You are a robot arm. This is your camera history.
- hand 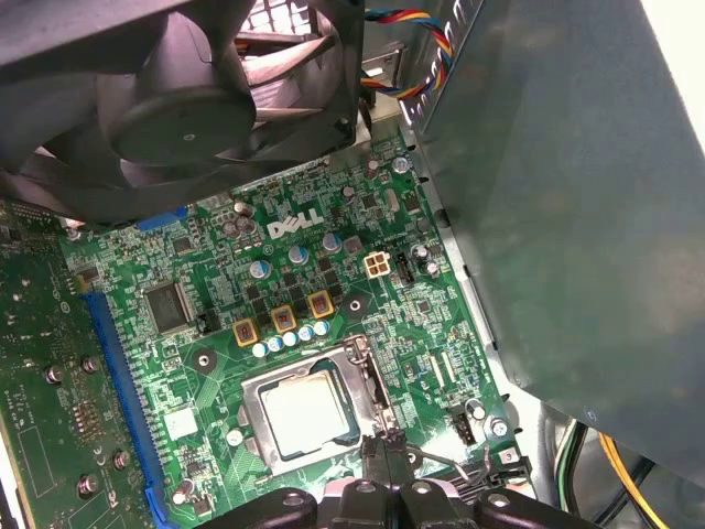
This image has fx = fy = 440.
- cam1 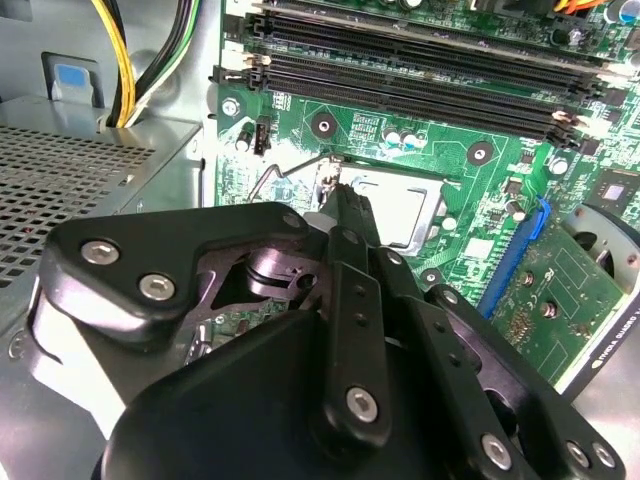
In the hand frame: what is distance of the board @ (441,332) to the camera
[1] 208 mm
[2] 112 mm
[1]
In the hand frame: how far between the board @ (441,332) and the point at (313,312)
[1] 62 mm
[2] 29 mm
[1]
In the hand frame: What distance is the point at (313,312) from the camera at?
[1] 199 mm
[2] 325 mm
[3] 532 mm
[1]
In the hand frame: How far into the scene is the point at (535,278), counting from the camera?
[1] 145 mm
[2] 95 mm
[1]
